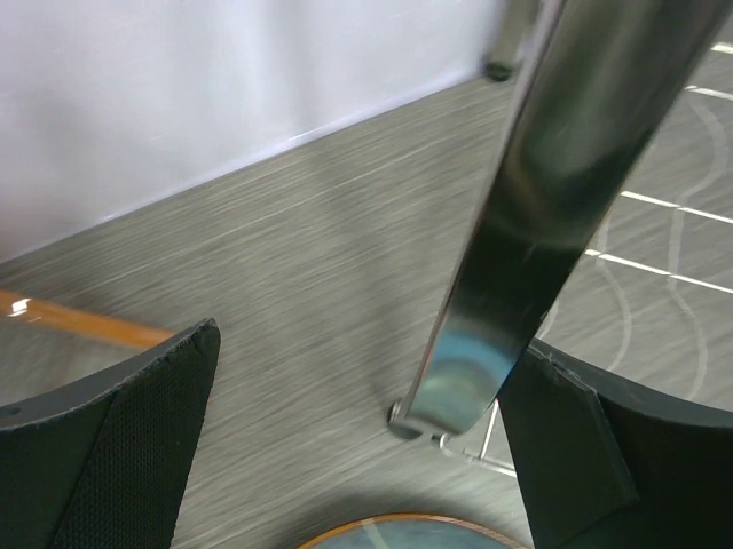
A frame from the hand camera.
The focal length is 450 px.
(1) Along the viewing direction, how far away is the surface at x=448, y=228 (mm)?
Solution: approx. 293 millimetres
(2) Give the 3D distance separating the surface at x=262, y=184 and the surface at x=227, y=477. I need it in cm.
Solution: approx. 18.4 centimetres
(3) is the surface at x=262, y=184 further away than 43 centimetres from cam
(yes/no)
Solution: no
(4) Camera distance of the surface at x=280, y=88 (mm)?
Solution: approx. 270 millimetres
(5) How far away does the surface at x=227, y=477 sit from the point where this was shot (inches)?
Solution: approx. 9.8 inches
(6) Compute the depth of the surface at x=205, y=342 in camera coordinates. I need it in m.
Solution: approx. 0.137 metres
